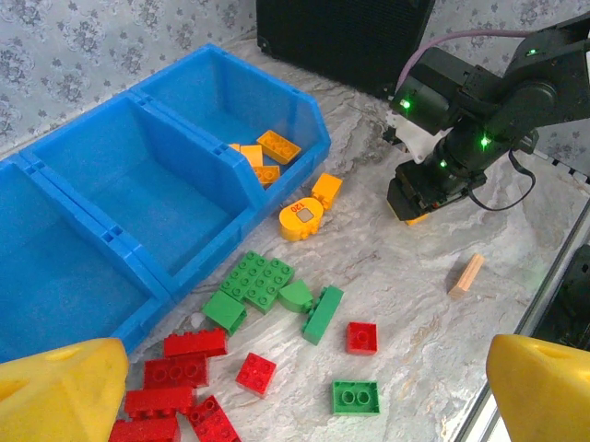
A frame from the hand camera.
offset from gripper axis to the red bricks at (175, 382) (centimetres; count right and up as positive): (-13.2, -23.9)
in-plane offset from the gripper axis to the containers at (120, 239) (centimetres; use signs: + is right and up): (-18.2, -9.9)
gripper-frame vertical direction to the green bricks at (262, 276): down
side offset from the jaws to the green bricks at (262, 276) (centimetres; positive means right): -5.1
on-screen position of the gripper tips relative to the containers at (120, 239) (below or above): below
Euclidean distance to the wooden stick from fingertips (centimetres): 41.4
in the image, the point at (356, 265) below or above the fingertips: above
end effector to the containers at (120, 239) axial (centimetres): 24.4
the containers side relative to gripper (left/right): left
